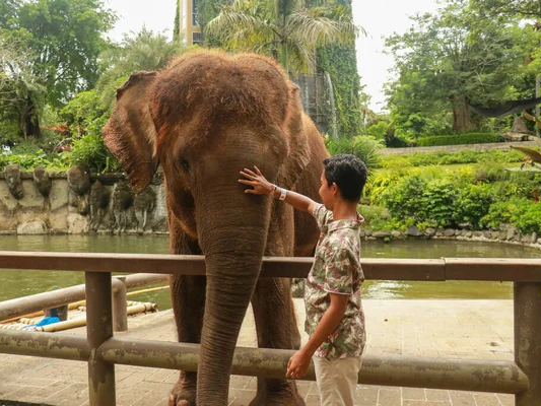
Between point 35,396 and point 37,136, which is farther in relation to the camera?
point 37,136

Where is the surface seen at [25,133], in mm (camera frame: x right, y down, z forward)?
(-16564, -4709, 35079)

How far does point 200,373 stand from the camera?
2182mm

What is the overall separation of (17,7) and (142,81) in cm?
3880

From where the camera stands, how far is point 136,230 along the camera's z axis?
22303mm

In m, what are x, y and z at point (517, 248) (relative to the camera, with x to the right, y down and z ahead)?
(7.31, 1.34, 15.34)

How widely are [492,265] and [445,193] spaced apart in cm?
1646

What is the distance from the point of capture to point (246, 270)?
7.02ft

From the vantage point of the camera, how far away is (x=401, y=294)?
10029mm

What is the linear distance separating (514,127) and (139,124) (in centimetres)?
3223

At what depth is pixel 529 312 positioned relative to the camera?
7.11 feet

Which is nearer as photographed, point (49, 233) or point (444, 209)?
point (444, 209)

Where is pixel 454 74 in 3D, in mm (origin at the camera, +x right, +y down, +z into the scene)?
(11171, -7808, 31473)

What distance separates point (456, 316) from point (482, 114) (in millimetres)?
30534

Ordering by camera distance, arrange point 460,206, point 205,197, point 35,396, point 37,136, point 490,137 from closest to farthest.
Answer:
point 205,197
point 35,396
point 460,206
point 490,137
point 37,136

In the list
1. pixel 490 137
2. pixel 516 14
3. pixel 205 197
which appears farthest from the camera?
pixel 490 137

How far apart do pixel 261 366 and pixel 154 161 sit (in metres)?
1.24

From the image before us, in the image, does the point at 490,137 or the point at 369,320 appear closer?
the point at 369,320

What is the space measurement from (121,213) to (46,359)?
18.7m

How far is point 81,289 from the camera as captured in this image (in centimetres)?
451

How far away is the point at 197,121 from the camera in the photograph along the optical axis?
2.35 meters

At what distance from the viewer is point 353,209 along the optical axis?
199 centimetres

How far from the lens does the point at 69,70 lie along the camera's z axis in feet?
123
